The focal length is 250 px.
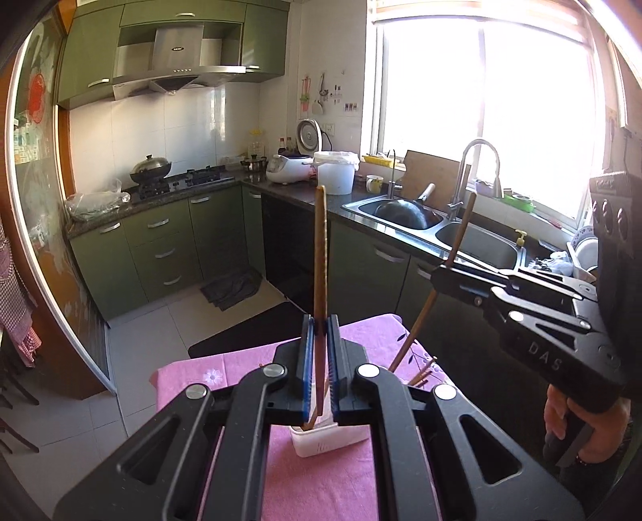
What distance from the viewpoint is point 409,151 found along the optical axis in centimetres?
125.0

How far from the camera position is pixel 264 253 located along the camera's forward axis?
1.695 meters

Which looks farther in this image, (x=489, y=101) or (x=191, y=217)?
(x=191, y=217)

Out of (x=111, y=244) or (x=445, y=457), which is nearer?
(x=445, y=457)

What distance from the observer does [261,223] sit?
1.591m

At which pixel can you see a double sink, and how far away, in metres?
(476,246), 0.964 metres

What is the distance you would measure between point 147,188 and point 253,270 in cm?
109.5

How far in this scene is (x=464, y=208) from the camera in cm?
109.5

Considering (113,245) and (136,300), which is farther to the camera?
(136,300)

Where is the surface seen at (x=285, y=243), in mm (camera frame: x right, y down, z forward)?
(-191, -114, 1429)

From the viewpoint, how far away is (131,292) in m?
1.335

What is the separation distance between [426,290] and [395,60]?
56.68 inches

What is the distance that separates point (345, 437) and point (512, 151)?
1.377 m

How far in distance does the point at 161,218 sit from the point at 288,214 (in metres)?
0.833

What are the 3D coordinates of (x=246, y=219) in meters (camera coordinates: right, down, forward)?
(-0.521, -0.311, 1.727)

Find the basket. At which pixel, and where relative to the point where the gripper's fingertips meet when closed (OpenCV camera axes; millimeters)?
[329,439], offset (15, 198, 134)

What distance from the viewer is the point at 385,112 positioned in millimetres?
1359

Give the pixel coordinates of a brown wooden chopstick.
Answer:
[320, 249]

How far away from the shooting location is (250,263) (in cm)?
195.4

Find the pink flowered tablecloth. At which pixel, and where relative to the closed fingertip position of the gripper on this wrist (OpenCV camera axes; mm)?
(193, 373), offset (-262, 197, 301)

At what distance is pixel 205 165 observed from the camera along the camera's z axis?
185.8cm
